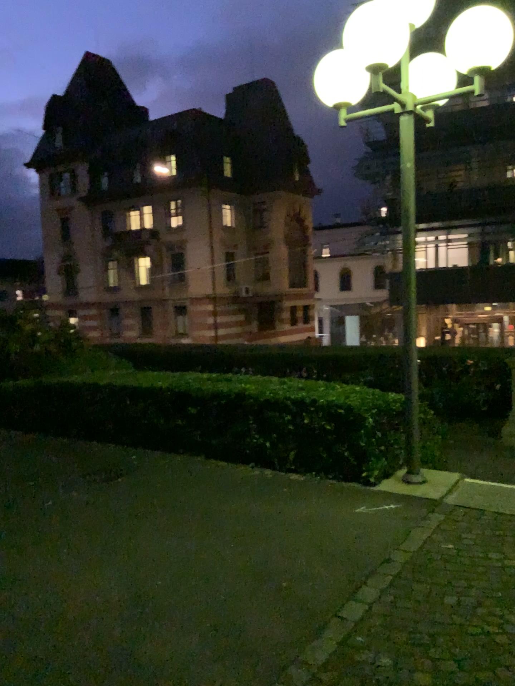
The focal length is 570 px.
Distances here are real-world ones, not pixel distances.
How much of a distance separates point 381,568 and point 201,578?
1.07 meters

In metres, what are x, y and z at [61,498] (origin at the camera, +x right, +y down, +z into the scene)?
(-1.67, 1.40, 4.92)

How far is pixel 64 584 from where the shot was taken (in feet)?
11.1

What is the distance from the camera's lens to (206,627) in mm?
2852

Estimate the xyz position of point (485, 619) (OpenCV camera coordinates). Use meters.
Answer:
(1.15, 1.42, 2.87)

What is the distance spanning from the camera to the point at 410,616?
2.90 m

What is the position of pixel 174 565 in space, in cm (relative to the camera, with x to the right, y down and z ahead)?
(-51, 143, 356)

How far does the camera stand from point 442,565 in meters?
3.45

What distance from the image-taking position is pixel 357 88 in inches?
175

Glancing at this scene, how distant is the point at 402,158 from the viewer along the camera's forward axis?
4.91 m

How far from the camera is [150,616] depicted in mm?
2973

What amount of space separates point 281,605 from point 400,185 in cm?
348

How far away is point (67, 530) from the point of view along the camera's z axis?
420cm

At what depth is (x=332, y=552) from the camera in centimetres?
366
